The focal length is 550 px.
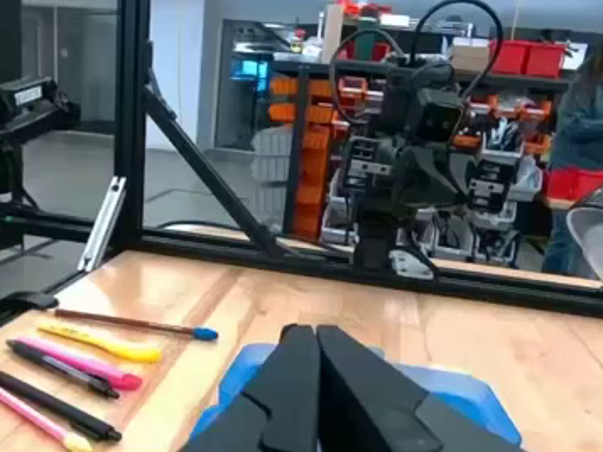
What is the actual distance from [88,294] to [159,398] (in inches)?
9.16

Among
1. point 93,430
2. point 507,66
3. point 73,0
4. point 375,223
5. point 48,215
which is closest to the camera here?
point 93,430

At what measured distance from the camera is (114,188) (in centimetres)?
74.4

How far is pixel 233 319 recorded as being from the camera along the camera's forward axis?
594 millimetres

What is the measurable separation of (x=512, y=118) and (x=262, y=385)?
2.209m

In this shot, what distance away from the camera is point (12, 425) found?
372 millimetres

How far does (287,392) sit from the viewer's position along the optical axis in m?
0.074

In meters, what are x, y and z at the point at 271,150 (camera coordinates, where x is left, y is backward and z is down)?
(0.155, -2.734, -0.368)

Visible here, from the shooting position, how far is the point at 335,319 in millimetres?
626

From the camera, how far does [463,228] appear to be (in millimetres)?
2285

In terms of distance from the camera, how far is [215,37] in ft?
15.271

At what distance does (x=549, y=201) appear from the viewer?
2.126 meters

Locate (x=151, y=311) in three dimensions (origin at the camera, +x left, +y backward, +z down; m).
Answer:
(0.165, -0.588, 0.093)

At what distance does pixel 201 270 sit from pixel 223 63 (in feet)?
13.847

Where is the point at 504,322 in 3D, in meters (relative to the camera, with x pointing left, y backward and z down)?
(-0.240, -0.671, 0.116)

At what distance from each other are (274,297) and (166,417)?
276 mm

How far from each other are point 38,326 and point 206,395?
0.199 metres

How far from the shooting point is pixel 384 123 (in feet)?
2.111

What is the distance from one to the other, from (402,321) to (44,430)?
15.94 inches

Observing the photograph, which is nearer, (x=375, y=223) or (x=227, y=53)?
(x=375, y=223)

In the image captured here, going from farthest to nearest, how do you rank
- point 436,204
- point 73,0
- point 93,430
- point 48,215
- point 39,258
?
point 73,0 > point 39,258 > point 48,215 > point 436,204 > point 93,430

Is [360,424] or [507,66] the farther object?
[507,66]

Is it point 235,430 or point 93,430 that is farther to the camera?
point 93,430
